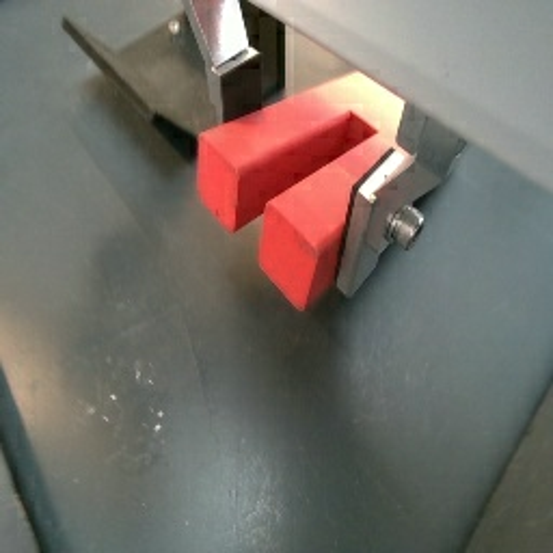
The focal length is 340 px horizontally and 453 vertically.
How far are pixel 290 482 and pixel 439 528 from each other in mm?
58

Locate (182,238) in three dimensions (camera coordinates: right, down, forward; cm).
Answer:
(-5.0, -1.7, 19.4)

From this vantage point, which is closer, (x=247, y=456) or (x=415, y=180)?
(x=415, y=180)

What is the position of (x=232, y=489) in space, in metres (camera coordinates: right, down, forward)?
(-0.015, 0.064, 0.136)

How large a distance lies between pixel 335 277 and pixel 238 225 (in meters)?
0.04

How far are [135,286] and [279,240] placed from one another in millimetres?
97

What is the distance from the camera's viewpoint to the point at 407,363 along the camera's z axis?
0.511 ft

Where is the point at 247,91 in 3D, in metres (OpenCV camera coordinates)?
(-0.010, -0.062, 0.149)

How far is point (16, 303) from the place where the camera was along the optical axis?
180 millimetres

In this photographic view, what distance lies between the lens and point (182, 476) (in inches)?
5.49

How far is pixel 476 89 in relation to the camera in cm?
5.7

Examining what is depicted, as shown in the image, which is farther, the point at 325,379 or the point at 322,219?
the point at 325,379

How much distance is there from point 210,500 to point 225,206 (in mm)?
89

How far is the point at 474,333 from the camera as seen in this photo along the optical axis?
0.528ft

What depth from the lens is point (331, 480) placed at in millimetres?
136

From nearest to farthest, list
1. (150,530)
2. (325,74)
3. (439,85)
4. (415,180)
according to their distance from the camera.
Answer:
(439,85), (415,180), (150,530), (325,74)

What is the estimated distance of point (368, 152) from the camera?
0.15 meters

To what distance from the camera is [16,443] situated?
0.485 ft

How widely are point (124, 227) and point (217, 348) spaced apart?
85 millimetres

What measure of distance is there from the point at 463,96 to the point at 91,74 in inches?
11.64

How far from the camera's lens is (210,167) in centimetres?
13.8

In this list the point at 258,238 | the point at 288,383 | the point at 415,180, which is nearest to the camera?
the point at 415,180

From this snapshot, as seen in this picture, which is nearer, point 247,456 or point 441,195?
point 247,456
